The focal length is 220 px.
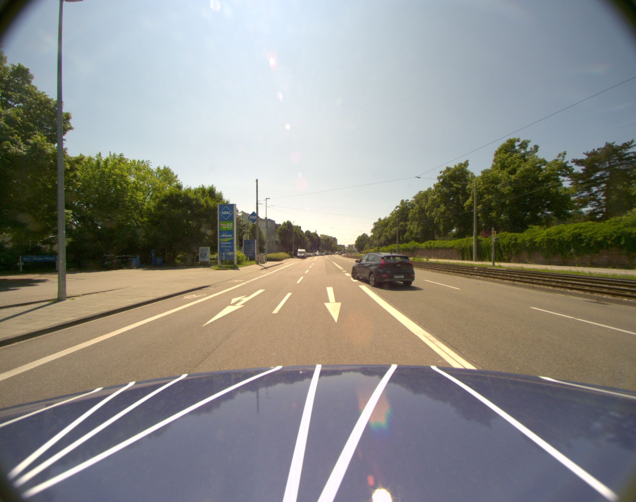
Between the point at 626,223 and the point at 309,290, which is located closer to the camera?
the point at 309,290

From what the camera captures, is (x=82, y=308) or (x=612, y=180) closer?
(x=82, y=308)

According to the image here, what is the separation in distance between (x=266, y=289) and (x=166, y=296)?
410cm

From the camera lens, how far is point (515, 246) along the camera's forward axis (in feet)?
76.5

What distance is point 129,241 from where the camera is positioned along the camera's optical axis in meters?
29.5

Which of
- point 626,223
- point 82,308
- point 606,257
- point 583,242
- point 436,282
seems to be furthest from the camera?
point 583,242

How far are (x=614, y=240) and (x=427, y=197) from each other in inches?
1437

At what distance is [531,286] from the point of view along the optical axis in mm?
10567

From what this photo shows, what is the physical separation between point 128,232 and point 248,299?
1099 inches

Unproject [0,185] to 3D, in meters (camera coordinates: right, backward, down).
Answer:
(-17.17, -12.04, -3.66)

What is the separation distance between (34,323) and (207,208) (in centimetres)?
2429

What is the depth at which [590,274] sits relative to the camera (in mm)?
13306

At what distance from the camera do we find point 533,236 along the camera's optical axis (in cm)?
2141

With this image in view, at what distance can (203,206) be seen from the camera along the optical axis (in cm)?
2850

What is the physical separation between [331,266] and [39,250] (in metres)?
35.1

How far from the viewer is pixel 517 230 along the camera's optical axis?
27616 millimetres

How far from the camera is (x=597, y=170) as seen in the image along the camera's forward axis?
3069cm

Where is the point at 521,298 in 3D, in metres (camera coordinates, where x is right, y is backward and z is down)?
(7.34, -8.10, 1.62)

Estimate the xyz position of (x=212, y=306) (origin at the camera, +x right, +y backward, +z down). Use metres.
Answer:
(-3.67, -7.68, 1.81)

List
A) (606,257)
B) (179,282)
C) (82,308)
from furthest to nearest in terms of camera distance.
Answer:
(606,257), (179,282), (82,308)

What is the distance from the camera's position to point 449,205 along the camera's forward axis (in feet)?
128

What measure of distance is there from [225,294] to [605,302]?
13.6 m

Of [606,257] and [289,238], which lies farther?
[289,238]
